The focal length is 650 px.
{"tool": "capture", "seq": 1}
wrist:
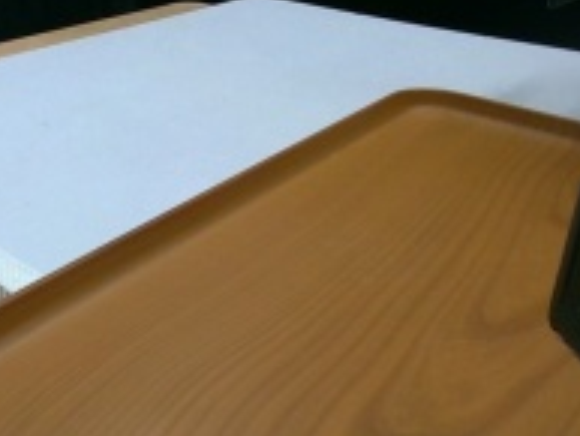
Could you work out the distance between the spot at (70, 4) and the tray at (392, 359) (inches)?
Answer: 75.8 inches.
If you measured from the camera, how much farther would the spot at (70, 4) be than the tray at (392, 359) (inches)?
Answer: 65.3 inches.
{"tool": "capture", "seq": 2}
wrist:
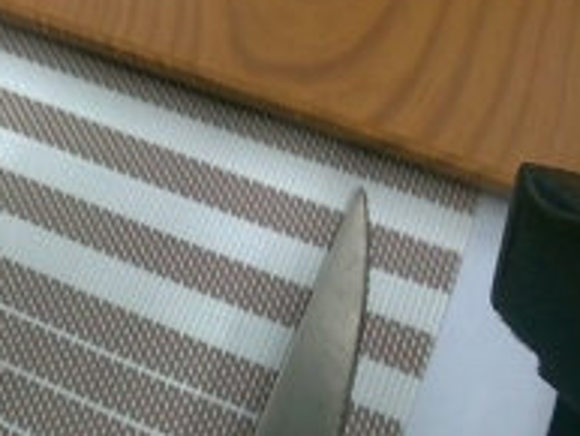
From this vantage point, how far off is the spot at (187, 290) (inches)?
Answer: 6.5 inches.
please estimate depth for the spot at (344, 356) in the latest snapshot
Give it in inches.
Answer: 6.2 inches.
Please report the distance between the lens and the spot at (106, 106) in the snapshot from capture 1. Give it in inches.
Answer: 16.0 inches.
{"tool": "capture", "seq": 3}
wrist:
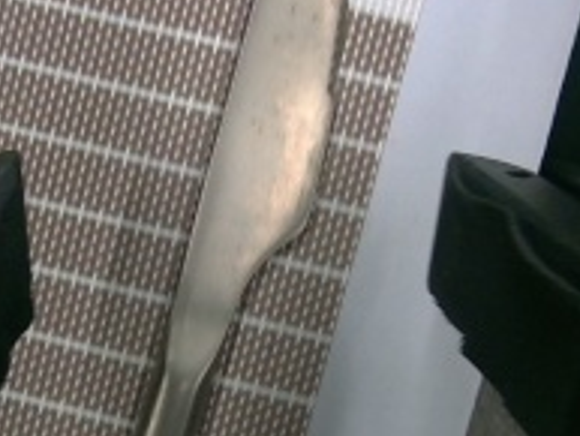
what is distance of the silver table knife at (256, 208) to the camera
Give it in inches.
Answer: 5.0 inches.
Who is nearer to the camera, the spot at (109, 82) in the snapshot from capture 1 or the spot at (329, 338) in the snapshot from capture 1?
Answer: The spot at (329, 338) in the snapshot from capture 1.
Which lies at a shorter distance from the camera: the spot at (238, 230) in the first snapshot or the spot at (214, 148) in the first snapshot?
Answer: The spot at (238, 230) in the first snapshot.
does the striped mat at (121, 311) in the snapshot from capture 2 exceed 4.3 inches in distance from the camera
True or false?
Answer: True.
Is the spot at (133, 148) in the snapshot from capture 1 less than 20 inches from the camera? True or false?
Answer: True.
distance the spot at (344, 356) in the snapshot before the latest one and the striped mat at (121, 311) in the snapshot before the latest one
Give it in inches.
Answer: 2.2 inches.
